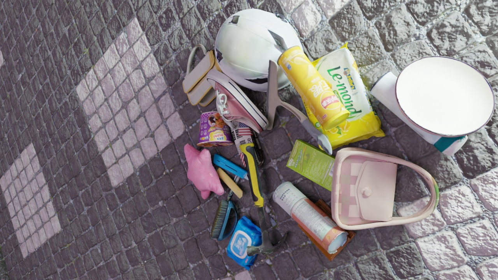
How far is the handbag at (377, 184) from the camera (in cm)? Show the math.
Opposite edges: (331, 188), (438, 188)
Actual size across the line of sight ≈ 25.2 cm
Apparent size = 438 - 331 = 107 px
Focal length ≈ 360 px
Distance = focal length × actual size / apparent size = 360 × 25.2 / 107 = 84.8 cm
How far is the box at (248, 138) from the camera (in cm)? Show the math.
Opposite edges: (244, 123), (258, 166)
Actual size across the line of sight ≈ 13.4 cm
Apparent size = √((258 - 244)² + (166 - 123)²) = 45 px
Distance = focal length × actual size / apparent size = 360 × 13.4 / 45 = 107.2 cm
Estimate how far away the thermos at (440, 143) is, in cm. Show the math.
Opposite edges: (378, 79), (460, 148)
Actual size across the line of sight ≈ 24.1 cm
Apparent size = √((460 - 378)² + (148 - 79)²) = 107 px
Distance = focal length × actual size / apparent size = 360 × 24.1 / 107 = 81.1 cm
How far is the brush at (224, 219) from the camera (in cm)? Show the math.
Opposite edges: (231, 200), (218, 240)
Actual size across the line of sight ≈ 13.3 cm
Apparent size = √((231 - 218)² + (240 - 200)²) = 42 px
Distance = focal length × actual size / apparent size = 360 × 13.3 / 42 = 114.0 cm
